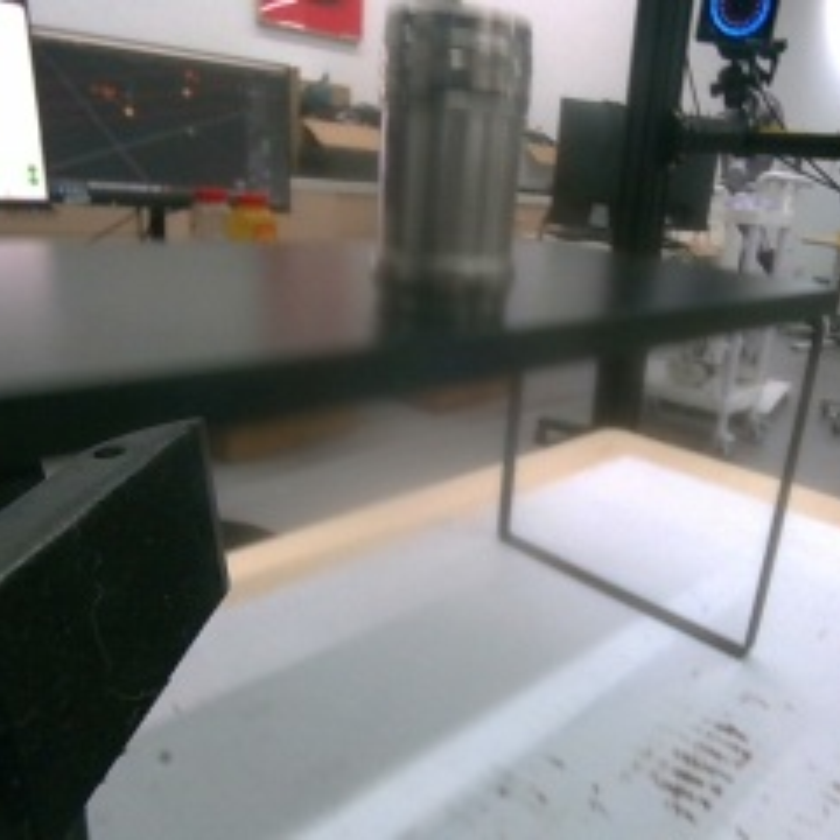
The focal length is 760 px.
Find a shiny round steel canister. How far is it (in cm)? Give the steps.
Position in the image: (456, 110)
Endpoints: (381, 150), (521, 156)
Size in pixels = sqrt((521 - 381)**2 + (156 - 150)**2) = 140 px
Actual size ~ 3.8 cm
Depth = focal length * actual size / size in pixels = 760 * 3.8 / 140 = 20.6 cm
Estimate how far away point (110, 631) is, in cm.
6.9
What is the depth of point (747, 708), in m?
0.403
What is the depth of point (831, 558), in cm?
58.4
